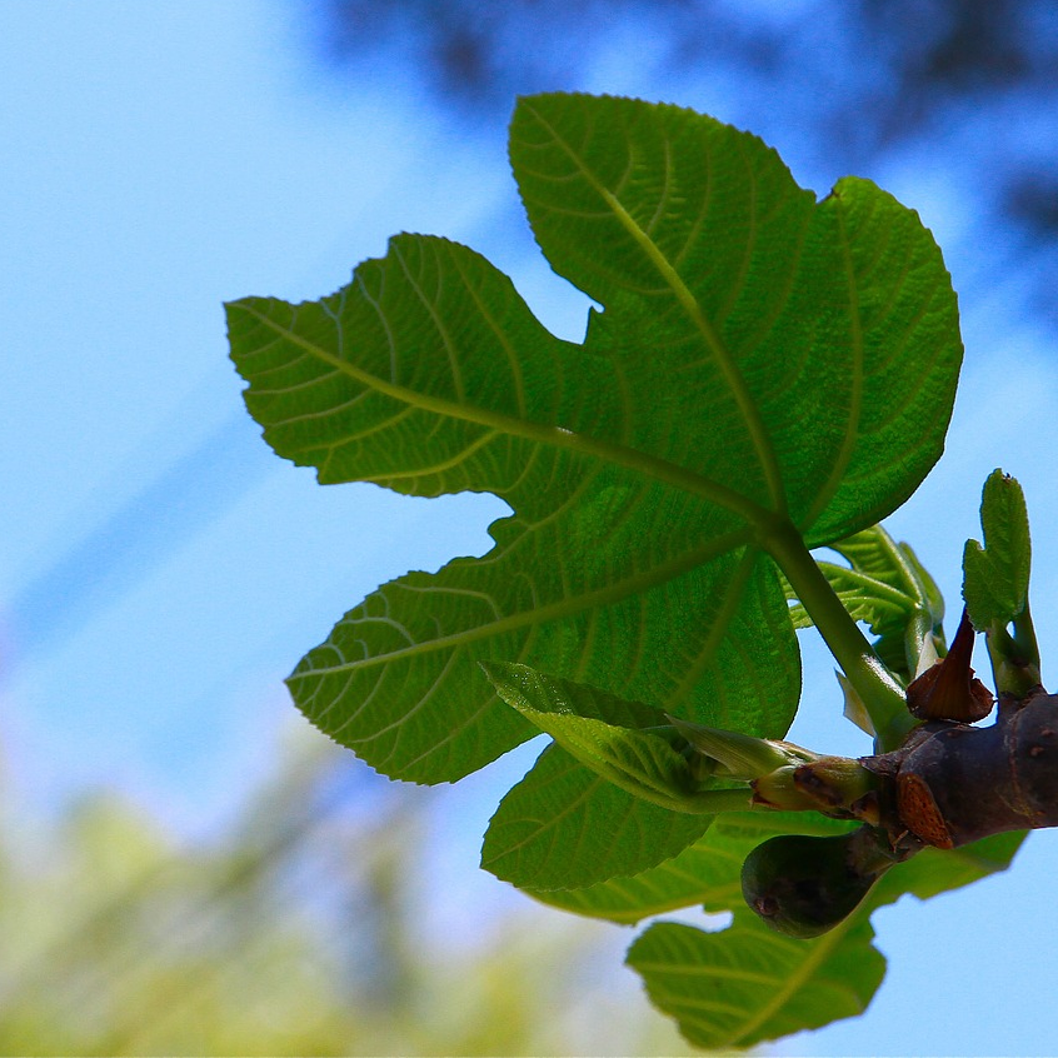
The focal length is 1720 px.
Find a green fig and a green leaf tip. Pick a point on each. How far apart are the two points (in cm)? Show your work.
Green fig: at (809, 881), depth ≈ 19.8 cm
Green leaf tip: at (1003, 585), depth ≈ 19.5 cm
Difference in the image plane ≈ 4.0 cm
Depth difference = 19.8 - 19.5 = 0.3 cm
Straight-line distance = √(difference in the image plane² + depth difference²) = √(4.0² + 0.3²) = 4.0 cm
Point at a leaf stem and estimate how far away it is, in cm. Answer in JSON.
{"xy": [831, 617], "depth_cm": 21.4}
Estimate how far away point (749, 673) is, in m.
0.226
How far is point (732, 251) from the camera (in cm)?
21.4
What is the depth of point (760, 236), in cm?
21.3
